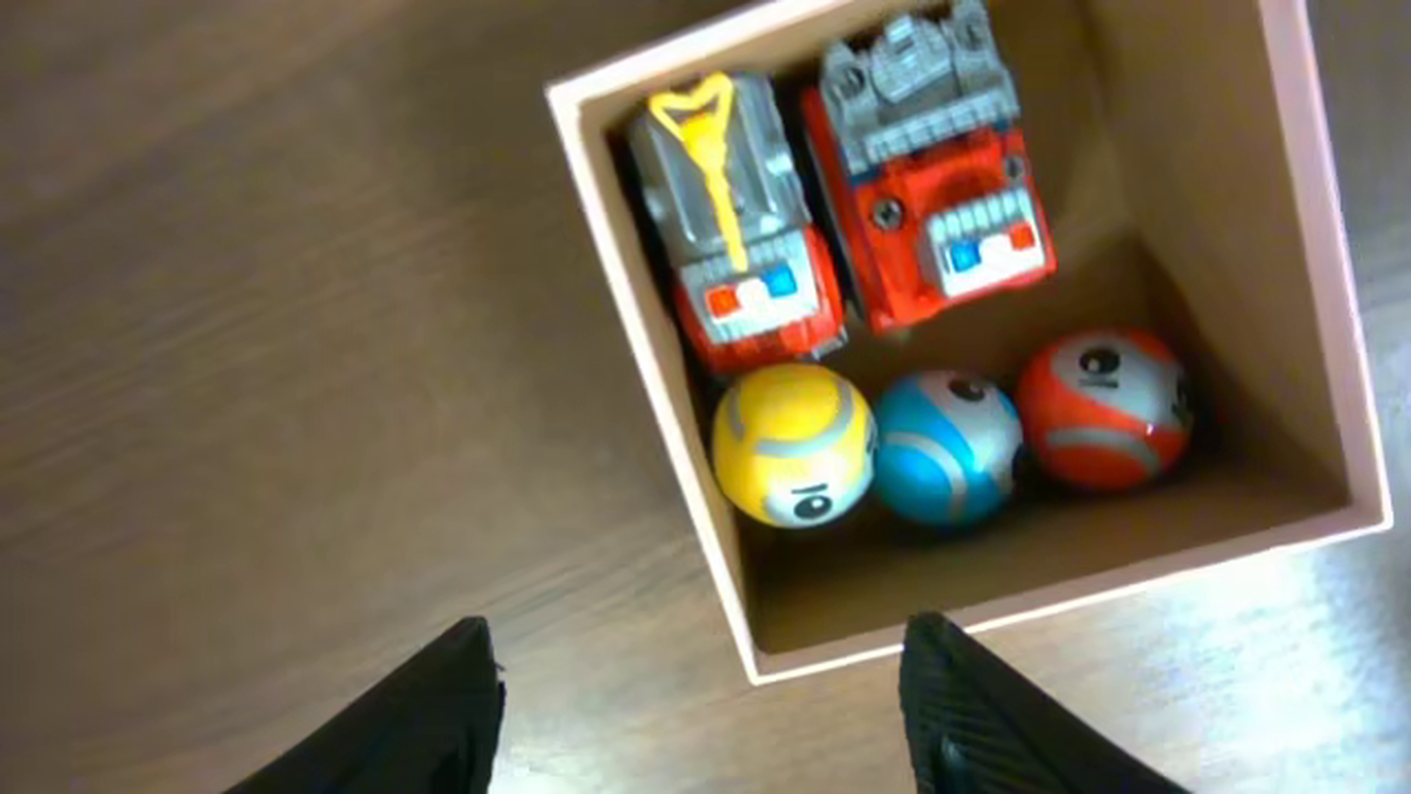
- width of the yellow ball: 0.054 meters.
